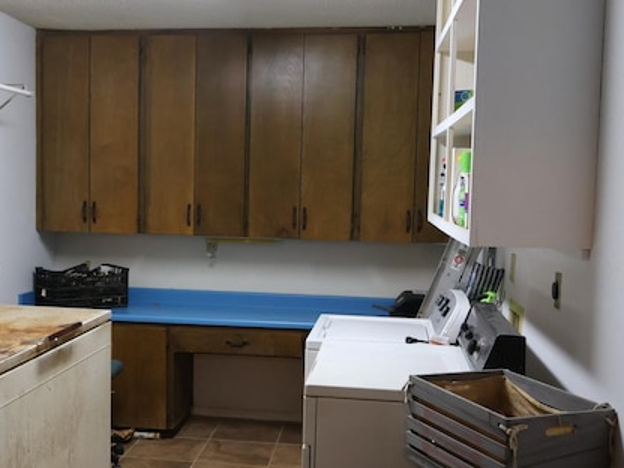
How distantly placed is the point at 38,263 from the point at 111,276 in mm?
485

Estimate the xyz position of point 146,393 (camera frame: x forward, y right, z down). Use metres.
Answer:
(4.43, -0.97, 0.94)

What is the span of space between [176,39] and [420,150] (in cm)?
158

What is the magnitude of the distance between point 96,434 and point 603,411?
7.70 ft

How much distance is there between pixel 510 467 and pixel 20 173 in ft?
11.9

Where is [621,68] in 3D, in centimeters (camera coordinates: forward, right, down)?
(187, 72, -38)

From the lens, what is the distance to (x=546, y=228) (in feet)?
6.65

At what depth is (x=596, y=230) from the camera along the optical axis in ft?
6.58

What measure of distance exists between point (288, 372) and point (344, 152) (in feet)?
4.73

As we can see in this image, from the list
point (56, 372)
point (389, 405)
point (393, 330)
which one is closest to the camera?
point (389, 405)

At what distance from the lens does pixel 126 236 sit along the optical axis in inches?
196

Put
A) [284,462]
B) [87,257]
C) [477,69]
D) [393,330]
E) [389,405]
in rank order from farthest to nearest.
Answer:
[87,257] > [284,462] > [393,330] > [389,405] > [477,69]

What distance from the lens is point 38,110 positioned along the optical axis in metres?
4.66

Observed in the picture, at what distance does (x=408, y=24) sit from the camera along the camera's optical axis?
176 inches

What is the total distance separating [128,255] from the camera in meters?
5.00

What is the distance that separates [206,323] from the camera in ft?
14.4

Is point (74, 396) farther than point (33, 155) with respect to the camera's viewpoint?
No

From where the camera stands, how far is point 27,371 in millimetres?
2711

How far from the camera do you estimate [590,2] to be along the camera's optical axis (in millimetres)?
2009

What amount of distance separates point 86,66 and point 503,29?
10.7 feet

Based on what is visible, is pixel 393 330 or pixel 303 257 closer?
pixel 393 330

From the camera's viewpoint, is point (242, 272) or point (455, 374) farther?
point (242, 272)

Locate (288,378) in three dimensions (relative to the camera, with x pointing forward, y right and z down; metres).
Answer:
(4.89, -0.15, 0.92)
